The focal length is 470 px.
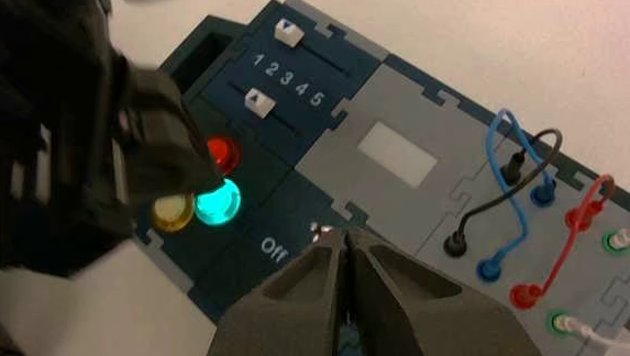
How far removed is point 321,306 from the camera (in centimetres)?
8.7

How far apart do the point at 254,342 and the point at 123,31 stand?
512mm

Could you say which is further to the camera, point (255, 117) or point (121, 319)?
point (121, 319)

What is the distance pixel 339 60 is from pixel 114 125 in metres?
0.187

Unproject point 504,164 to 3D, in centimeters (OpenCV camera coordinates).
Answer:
(11.8, -0.9, 29.0)

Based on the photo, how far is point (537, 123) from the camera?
1.254ft

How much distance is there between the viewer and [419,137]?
30.8cm

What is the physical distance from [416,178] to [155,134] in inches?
6.48

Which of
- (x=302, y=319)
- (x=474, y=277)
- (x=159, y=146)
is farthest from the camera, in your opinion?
(x=474, y=277)

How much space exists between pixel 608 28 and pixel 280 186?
31.9 centimetres

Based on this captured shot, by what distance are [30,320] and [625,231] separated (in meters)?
0.465

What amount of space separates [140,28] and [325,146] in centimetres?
30.5

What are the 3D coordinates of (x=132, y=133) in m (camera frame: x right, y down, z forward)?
(-0.080, -0.020, 0.205)

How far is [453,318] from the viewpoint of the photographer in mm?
80

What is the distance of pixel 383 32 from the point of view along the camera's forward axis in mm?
439

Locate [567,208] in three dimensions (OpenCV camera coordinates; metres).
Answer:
(0.150, 0.018, 0.275)

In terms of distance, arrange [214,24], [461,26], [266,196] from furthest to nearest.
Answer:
[461,26] → [214,24] → [266,196]

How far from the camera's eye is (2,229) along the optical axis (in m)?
0.179

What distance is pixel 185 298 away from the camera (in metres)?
0.398

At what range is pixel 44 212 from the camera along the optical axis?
16.9cm

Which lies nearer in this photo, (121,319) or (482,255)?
(482,255)

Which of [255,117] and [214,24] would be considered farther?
[214,24]

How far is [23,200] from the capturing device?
0.179 m
